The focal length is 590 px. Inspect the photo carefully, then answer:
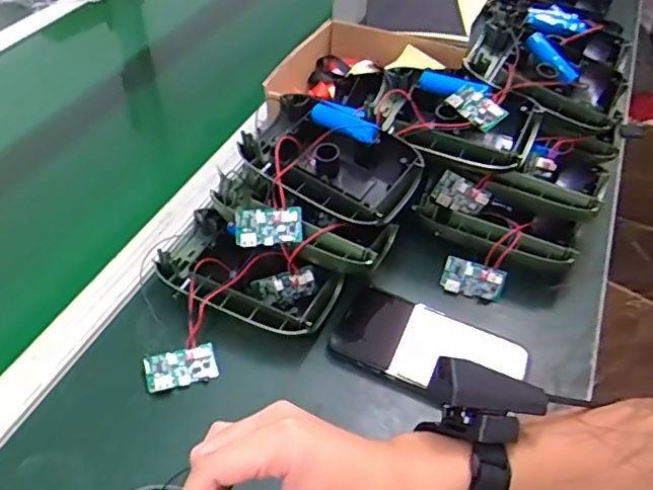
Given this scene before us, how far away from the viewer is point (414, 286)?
0.549m

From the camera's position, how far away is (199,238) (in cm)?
56.1

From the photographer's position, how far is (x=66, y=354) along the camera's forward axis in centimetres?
48.9

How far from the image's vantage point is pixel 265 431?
12.21 inches

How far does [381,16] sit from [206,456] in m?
0.808

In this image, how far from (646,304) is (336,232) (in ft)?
1.690

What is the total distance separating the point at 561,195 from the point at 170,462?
0.406 meters

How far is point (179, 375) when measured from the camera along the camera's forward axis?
0.471 m

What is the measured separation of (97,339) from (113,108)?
2.550ft

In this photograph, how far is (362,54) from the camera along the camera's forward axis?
771 mm

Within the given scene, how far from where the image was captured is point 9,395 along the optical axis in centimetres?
45.8

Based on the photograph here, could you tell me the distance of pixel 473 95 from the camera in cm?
54.3

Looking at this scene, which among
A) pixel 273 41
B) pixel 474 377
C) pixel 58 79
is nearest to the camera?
pixel 474 377

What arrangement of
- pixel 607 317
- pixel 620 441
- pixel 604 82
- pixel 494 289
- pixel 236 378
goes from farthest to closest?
pixel 607 317 > pixel 604 82 > pixel 494 289 > pixel 236 378 > pixel 620 441

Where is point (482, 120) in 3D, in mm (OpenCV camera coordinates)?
(141, -112, 529)

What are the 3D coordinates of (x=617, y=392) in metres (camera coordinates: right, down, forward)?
(0.422, 0.215, 0.852)

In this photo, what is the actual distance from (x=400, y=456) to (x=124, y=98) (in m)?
1.012

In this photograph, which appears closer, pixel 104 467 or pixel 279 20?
pixel 104 467

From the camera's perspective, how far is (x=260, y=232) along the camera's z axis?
486mm

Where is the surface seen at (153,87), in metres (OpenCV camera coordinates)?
(-0.351, -0.321, 1.191)

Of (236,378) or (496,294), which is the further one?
(496,294)

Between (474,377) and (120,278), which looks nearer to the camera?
(474,377)

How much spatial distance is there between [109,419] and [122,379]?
0.034 metres
